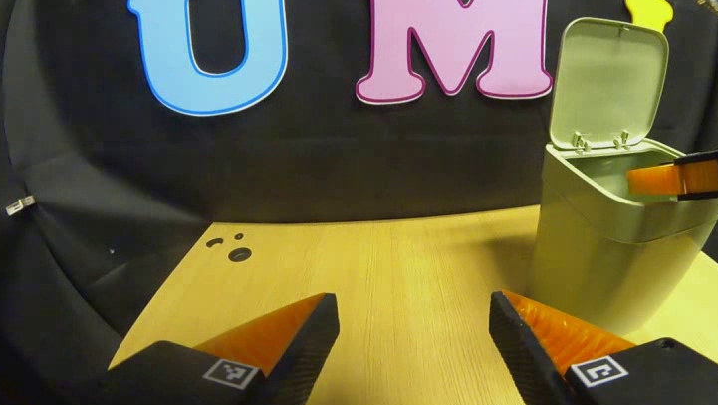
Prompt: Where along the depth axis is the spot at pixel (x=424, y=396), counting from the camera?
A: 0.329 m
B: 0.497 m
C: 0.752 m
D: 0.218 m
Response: A

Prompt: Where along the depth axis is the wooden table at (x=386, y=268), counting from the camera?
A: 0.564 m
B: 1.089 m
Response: A

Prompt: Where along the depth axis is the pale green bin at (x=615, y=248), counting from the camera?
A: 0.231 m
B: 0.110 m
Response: A

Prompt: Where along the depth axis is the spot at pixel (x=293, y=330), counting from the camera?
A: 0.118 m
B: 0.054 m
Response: A

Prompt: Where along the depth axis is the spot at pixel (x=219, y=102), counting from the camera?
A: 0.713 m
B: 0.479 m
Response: B

